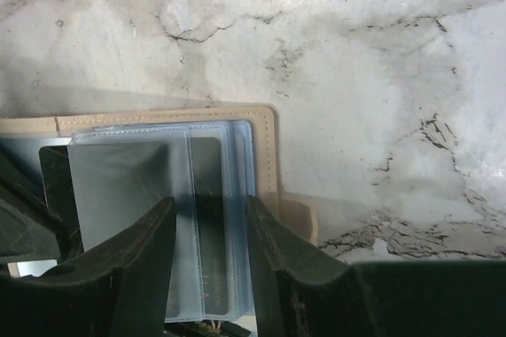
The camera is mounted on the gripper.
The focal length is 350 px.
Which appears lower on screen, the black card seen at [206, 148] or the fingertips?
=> the fingertips
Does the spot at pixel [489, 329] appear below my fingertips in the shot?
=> yes
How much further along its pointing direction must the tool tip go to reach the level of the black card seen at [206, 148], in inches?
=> 0.7 in
